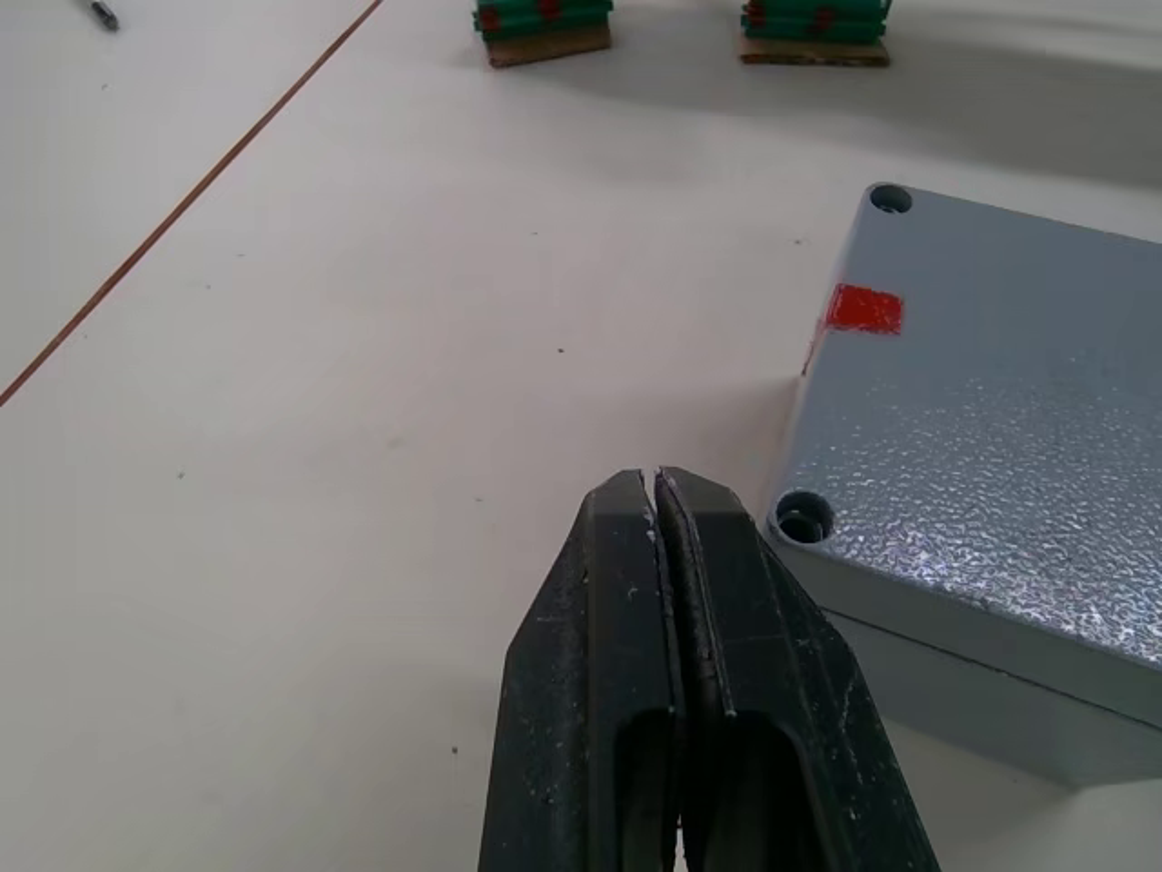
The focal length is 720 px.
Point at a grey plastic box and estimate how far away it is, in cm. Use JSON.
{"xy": [974, 462], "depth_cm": 9.7}
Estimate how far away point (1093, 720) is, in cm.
9.8
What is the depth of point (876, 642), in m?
0.104
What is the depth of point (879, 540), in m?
0.091
